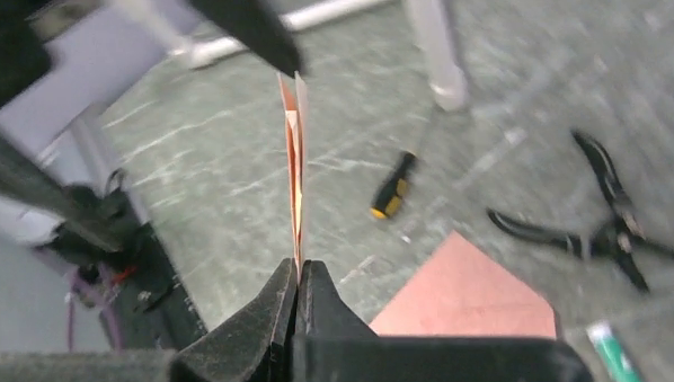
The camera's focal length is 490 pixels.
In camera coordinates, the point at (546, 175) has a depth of 51.9cm.
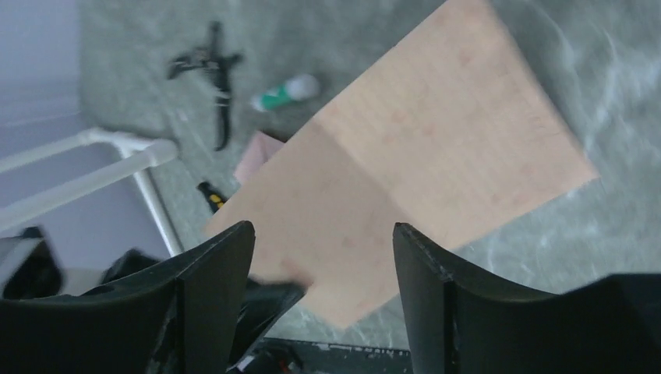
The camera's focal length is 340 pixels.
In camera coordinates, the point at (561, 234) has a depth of 23.3cm.
